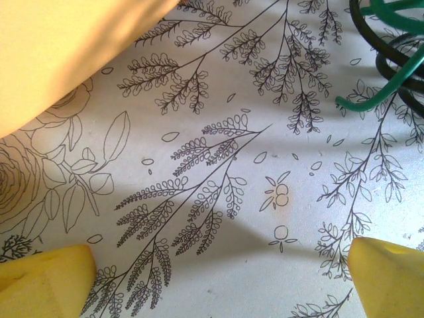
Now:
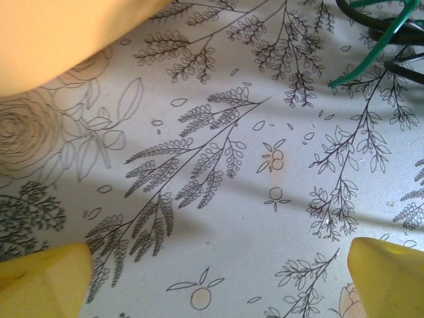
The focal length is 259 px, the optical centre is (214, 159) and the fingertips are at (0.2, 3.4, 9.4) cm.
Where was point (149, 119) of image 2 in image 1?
[138, 158]
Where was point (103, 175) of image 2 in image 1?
[92, 224]
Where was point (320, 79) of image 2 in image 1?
[327, 100]
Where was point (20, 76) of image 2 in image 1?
out of view
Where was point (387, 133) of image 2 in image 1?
[403, 157]
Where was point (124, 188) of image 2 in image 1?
[115, 237]
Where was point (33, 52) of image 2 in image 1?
out of view
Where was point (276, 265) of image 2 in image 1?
[284, 310]
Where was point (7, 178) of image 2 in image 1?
out of view
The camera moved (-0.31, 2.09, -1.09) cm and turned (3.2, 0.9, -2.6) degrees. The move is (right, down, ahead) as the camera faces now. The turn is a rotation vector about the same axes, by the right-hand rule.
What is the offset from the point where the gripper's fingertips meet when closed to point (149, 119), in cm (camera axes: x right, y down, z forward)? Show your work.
In image 1: (138, 158)
Lens distortion: small
With the camera's turn undone = (138, 158) rotated by (-3.2, -0.9, 2.6) degrees = (133, 169)
Disparity in y = 169 − 119 = 50 px
Pixels from centre = 169 − 159 = 10 px
Depth = (focal length × move down − pixels from centre × move ahead) / disparity = (259 × 2.09 − 10 × (-1.09)) / 50 = (541.31 − (-10.9)) / 50 = 552.21 / 50 = 11.0 cm
Right of the camera = (x − centre x) × depth / focal length = (149 − 214) × 11.0 / 259 = -2.8 cm
Down from the camera = (y − centre y) × depth / focal length = (119 − 159) × 11.0 / 259 = -1.7 cm
From the fingertips = (right, down, depth) − fingertips = (-2.8, -1.7, 11.0) − (0.2, 3.4, 9.4) = (-3.0, -5.1, 1.6) cm
Between the fingers? no
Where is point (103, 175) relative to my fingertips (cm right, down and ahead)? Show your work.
In image 1: (92, 224)
Lens distortion: small
With the camera's turn undone = (92, 224) rotated by (-3.2, -0.9, 2.6) degrees = (82, 234)
Disparity in y = 234 − 175 = 59 px
Pixels from centre = 234 − 159 = 75 px
Depth = (focal length × move down − pixels from centre × move ahead) / disparity = (259 × 2.09 − 75 × (-1.09)) / 59 = (541.31 − (-81.75)) / 59 = 623.06 / 59 = 10.6 cm
Right of the camera = (x − centre x) × depth / focal length = (103 − 214) × 10.6 / 259 = -4.5 cm
Down from the camera = (y − centre y) × depth / focal length = (175 − 159) × 10.6 / 259 = 0.7 cm
From the fingertips = (right, down, depth) − fingertips = (-4.5, 0.7, 10.6) − (0.2, 3.4, 9.4) = (-4.7, -2.7, 1.2) cm
Between the fingers? no
